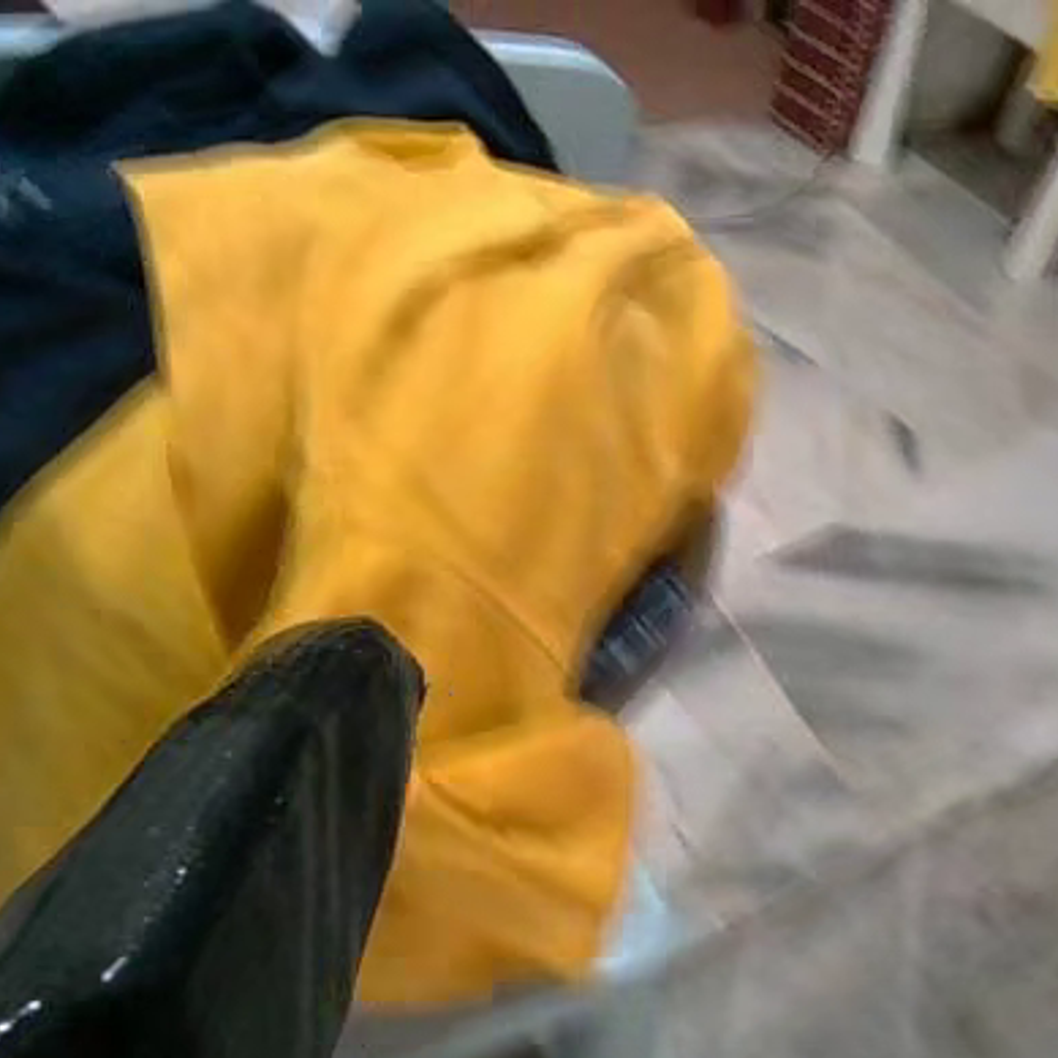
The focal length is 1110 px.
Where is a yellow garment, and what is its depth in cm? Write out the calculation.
Position in the image: (444, 401)
Edge pixels: (33, 486), (592, 639)
Apparent size = sqrt((592 - 33)^2 + (639 - 486)^2) = 580 px
True size ≈ 13.8 cm
Depth = focal length * true size / apparent size = 1110 * 13.8 / 580 = 26.4 cm
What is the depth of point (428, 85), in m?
0.49
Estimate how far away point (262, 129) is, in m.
0.44
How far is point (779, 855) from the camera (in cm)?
102.3
